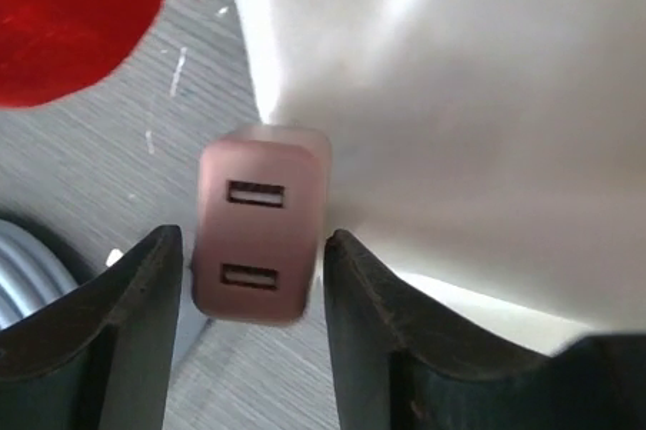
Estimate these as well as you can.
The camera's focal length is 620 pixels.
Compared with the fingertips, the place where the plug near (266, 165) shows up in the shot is higher.
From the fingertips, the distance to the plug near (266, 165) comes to 34 millimetres.
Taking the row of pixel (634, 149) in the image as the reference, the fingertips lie below it.
